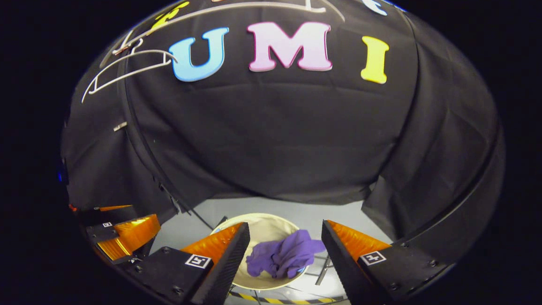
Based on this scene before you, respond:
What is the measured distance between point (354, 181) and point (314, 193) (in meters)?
0.322

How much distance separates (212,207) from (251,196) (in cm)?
34.1

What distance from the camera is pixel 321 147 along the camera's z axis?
2.631 ft

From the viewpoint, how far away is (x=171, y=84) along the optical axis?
56.9 cm

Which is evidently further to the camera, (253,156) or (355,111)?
(253,156)

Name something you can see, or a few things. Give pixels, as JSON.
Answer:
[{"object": "hamper", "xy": [265, 225]}, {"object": "rail", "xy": [244, 6]}, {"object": "empty white hanger", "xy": [122, 73]}]

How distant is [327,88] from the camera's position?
0.580 m

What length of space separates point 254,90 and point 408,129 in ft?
3.108

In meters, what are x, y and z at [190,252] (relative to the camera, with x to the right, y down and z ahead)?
(-0.062, 0.082, 0.075)

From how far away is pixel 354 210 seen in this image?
933mm

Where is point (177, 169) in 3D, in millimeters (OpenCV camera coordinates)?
(-649, 127, 894)

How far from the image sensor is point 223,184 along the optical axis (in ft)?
3.492

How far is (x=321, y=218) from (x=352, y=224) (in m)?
0.241

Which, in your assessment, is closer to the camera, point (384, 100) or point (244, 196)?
point (384, 100)

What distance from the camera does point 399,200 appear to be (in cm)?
67.5

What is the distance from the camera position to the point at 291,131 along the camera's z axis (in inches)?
28.78

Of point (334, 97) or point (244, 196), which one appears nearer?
point (334, 97)

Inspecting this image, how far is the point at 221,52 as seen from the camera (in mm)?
471
